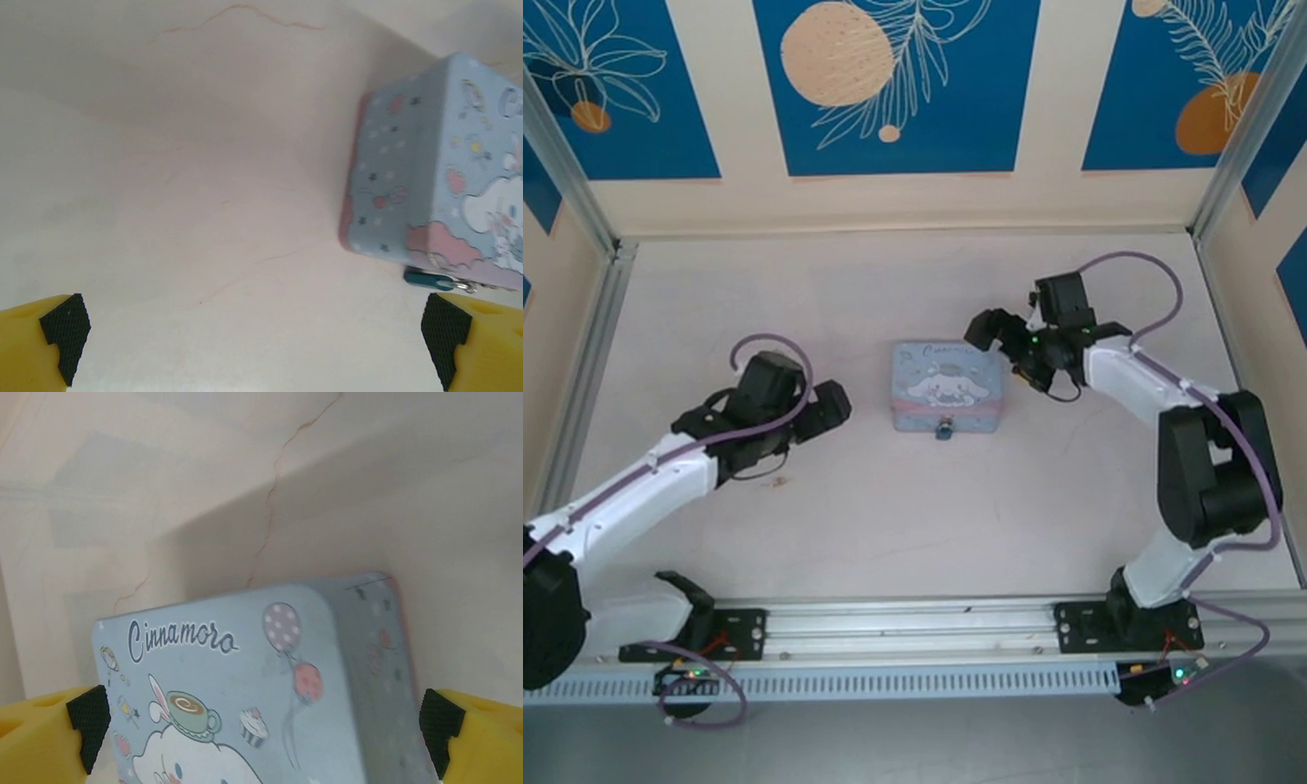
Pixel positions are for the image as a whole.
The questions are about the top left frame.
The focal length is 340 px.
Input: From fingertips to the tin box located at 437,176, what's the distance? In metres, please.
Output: 0.139 metres
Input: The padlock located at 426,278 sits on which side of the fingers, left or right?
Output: right
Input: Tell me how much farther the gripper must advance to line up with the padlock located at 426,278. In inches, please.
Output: 5.1 inches
